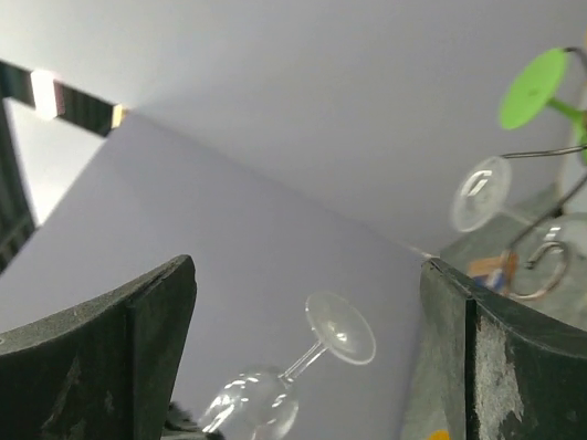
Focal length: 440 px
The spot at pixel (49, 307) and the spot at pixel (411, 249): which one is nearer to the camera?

Pretty sure it's the spot at pixel (49, 307).

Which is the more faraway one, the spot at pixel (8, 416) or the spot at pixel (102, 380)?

It's the spot at pixel (102, 380).

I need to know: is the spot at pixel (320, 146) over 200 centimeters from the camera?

No.

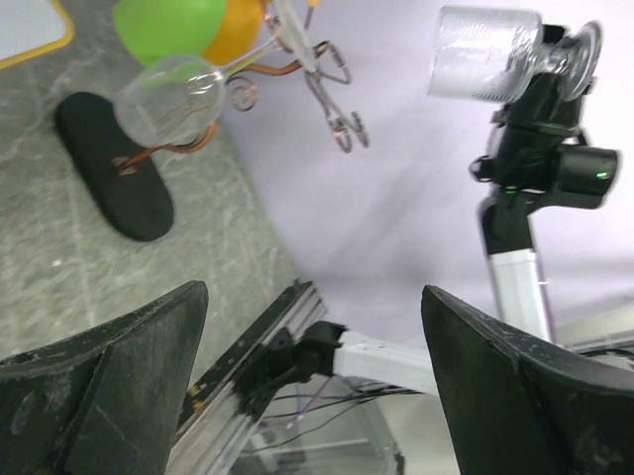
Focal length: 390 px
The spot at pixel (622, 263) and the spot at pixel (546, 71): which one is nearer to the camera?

Pretty sure it's the spot at pixel (546, 71).

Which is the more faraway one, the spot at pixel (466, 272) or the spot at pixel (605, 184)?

It's the spot at pixel (466, 272).

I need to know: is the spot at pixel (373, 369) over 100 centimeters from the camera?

No.

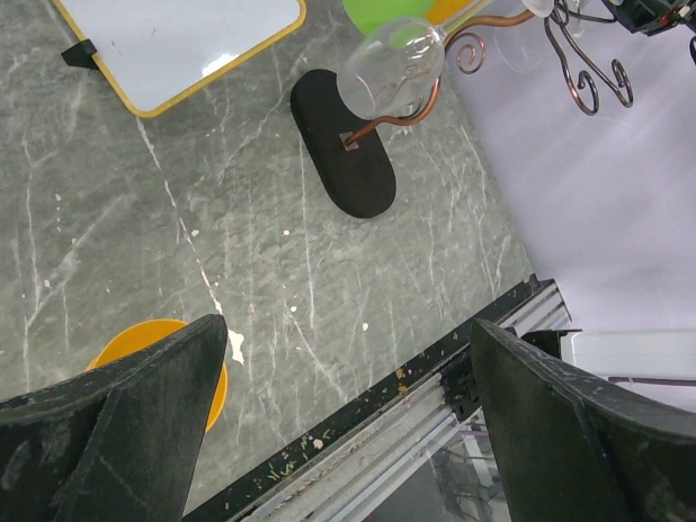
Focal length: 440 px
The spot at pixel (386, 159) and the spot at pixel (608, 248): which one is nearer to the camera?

Pretty sure it's the spot at pixel (386, 159).

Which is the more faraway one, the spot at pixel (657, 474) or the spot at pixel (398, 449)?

It's the spot at pixel (398, 449).

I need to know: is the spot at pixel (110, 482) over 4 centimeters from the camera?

Yes.

